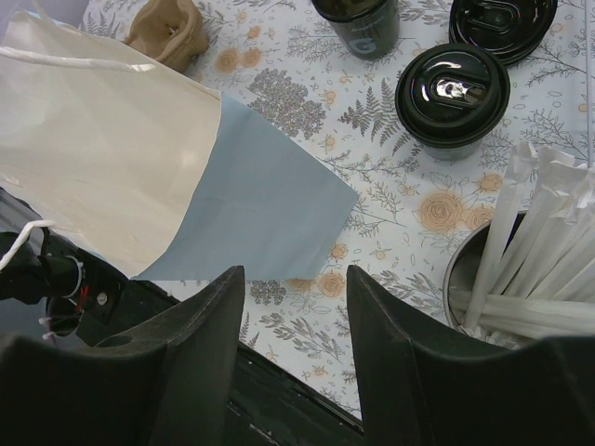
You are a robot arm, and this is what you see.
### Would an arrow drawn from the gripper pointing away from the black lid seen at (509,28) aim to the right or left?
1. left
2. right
1. left

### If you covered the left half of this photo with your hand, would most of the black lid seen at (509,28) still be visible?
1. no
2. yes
2. yes

